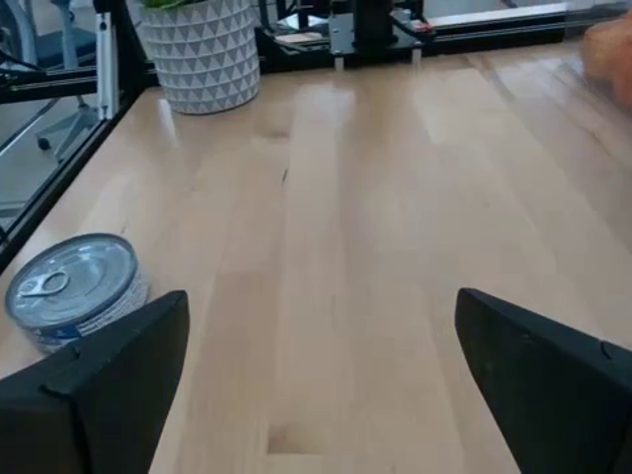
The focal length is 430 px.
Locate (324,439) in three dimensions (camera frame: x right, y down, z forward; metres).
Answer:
(0.004, 0.101, 0.214)

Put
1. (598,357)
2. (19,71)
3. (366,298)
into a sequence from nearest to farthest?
(598,357) < (366,298) < (19,71)

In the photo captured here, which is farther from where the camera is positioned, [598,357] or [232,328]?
[232,328]

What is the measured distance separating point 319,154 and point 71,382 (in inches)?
15.11

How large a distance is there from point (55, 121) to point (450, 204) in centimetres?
303.9

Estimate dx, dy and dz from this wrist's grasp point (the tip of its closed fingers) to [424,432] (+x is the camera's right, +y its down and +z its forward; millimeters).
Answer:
(50, 78, 104)

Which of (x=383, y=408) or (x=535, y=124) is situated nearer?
(x=383, y=408)

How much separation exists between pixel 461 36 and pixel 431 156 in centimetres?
30.0

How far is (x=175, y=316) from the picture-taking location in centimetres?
9.3

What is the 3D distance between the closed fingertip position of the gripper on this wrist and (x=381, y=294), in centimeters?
18.0

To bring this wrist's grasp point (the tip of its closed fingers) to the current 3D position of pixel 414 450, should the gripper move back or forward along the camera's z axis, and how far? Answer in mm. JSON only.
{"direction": "forward", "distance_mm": 97}

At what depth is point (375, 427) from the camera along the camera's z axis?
217 mm

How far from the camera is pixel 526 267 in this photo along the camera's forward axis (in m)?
0.292

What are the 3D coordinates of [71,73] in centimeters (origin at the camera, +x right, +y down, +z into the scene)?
(-39.2, -26.3, 65.5)

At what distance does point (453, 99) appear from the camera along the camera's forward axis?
1.620 feet

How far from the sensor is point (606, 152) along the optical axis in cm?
38.8

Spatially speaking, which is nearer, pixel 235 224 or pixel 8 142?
pixel 235 224

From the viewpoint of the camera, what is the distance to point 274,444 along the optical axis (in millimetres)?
214

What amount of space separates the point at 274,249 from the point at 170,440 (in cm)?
15.1

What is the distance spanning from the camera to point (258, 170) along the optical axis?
1.362 ft

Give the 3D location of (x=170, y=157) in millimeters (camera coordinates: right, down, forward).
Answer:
(-158, -87, 453)

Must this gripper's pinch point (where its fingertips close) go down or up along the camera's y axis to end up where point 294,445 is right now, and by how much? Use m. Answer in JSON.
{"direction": "down", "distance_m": 0.086}

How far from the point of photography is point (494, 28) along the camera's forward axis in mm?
619

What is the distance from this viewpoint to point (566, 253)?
300 millimetres

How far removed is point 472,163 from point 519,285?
0.147 meters

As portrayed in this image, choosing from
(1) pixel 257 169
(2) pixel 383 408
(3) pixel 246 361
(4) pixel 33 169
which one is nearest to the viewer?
(2) pixel 383 408

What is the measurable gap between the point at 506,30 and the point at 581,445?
0.660 meters
